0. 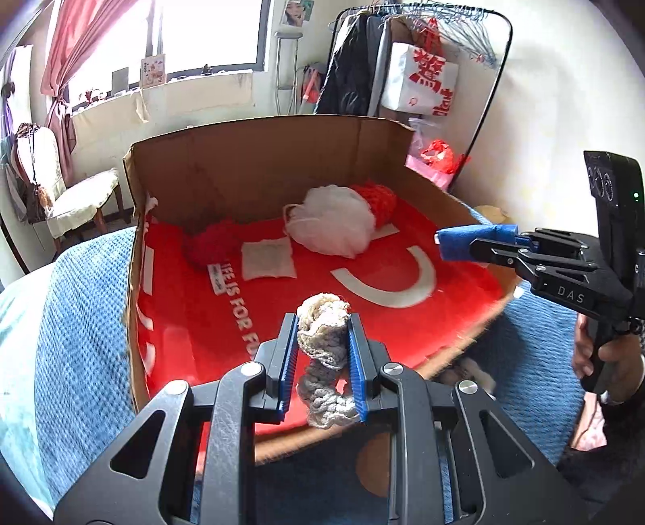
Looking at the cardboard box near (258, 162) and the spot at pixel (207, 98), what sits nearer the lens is the cardboard box near (258, 162).
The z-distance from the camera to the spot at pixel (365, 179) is 35.6 cm.
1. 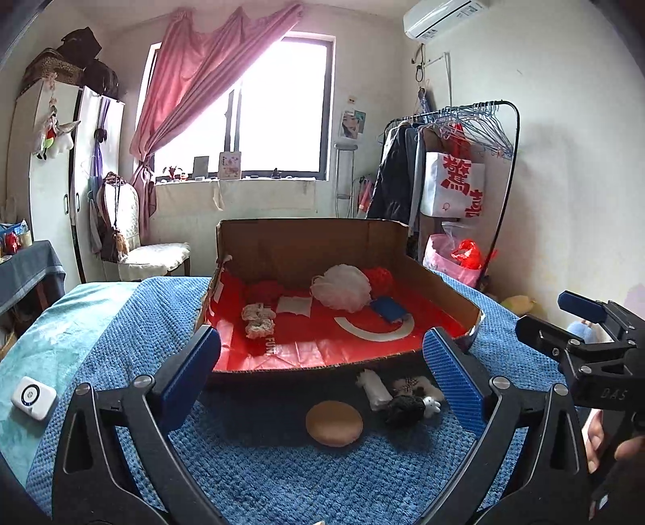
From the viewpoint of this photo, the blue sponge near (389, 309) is 40.2 cm away.
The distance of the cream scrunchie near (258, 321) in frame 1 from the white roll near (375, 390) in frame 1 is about 18.3 cm.
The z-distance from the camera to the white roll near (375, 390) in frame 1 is 22.9 cm.
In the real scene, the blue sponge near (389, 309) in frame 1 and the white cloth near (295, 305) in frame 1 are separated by 15.9 cm, point to point.
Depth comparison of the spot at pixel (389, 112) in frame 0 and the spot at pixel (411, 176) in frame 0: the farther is the spot at pixel (389, 112) in frame 0.
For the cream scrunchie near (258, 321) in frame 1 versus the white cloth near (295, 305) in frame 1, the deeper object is the white cloth.
